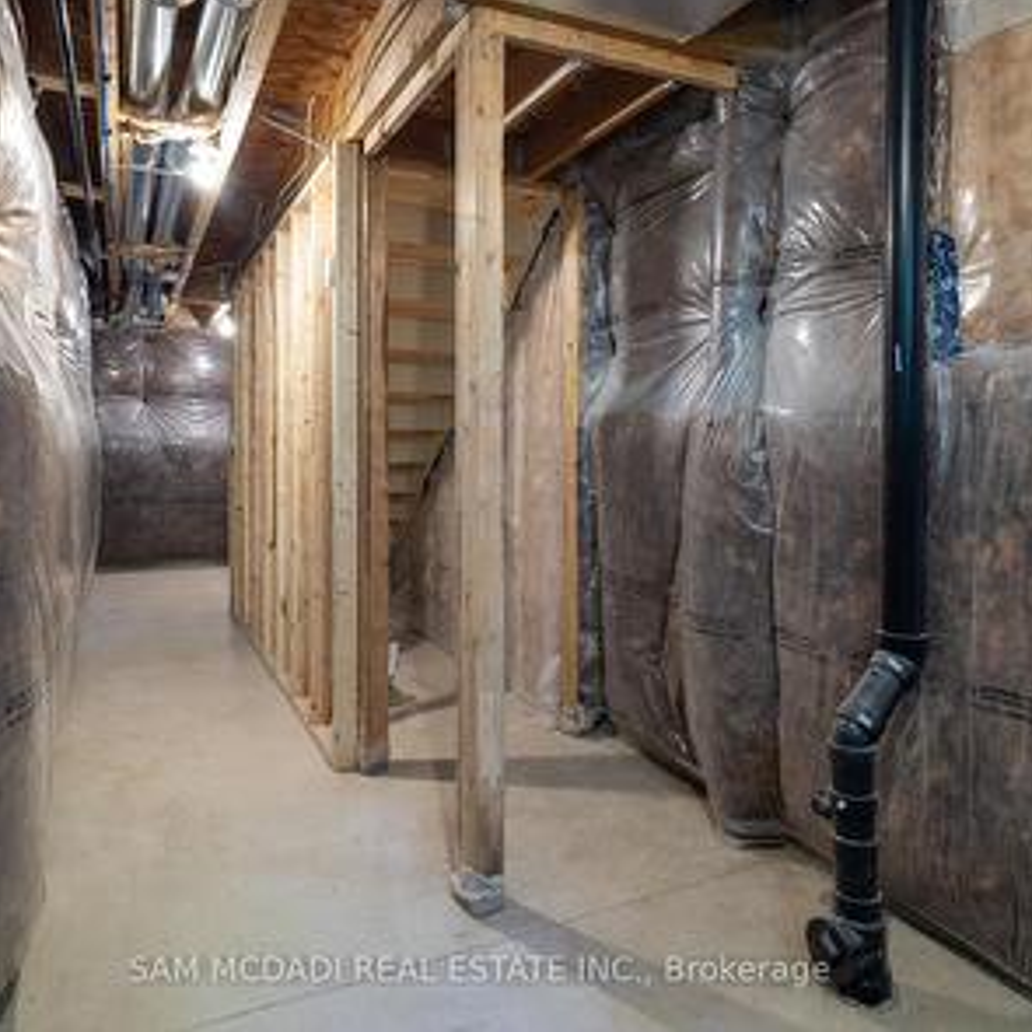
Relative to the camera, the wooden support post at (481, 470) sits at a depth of 2.3 meters.
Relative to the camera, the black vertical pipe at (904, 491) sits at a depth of 2.1 meters.
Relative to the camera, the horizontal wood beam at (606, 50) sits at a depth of 2.5 meters.
